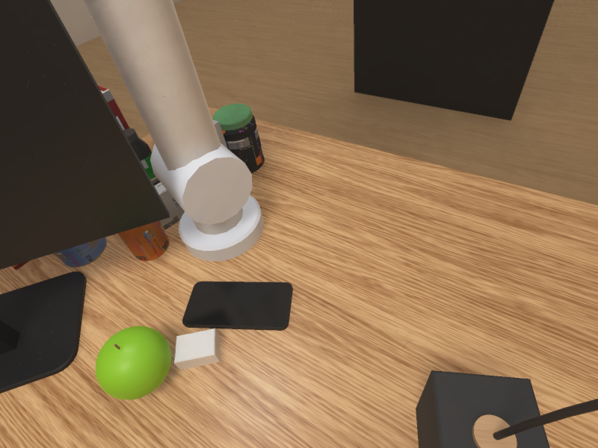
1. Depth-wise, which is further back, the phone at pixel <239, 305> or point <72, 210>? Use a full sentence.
Of the phone at pixel <239, 305> and point <72, 210>, the one with the larger depth is the phone at pixel <239, 305>.
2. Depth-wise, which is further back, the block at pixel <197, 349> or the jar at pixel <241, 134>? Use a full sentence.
Of the block at pixel <197, 349> and the jar at pixel <241, 134>, the one with the larger depth is the jar.
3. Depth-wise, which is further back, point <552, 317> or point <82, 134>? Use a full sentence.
Of point <552, 317> and point <82, 134>, the one with the larger depth is point <552, 317>.
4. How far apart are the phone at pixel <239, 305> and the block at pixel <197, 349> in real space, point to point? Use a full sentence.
The straight-line distance between the phone at pixel <239, 305> and the block at pixel <197, 349> is 8.0 cm.
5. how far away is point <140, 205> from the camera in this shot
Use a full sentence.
Point <140, 205> sits 42.4 cm from the camera.
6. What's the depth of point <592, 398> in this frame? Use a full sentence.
Relative to the camera, point <592, 398> sits at a depth of 37.3 cm.
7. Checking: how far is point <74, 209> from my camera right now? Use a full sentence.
Point <74, 209> lies at roughly 40.0 cm from the camera.
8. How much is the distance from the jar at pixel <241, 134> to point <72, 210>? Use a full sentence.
The distance from the jar at pixel <241, 134> to point <72, 210> is 31.2 cm.
